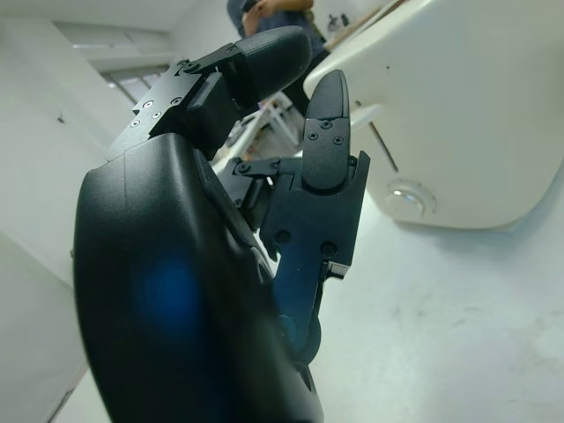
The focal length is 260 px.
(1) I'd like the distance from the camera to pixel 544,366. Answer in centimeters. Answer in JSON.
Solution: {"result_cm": 12.7}
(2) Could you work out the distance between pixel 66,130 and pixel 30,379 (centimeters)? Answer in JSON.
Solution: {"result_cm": 164.0}
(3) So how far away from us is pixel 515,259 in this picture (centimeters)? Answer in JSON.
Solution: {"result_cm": 17.3}
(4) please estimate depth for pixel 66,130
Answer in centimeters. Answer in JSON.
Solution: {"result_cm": 193.2}
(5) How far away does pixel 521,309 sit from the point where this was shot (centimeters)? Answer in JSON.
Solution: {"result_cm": 15.1}
